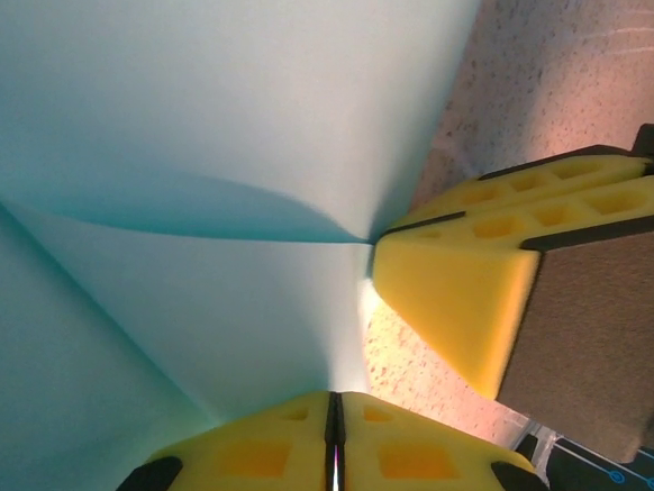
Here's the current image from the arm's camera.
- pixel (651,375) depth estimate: 3.3 inches.
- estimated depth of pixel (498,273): 3.2 inches.
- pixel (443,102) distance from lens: 4.6 inches.
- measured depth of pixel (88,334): 2.4 inches.
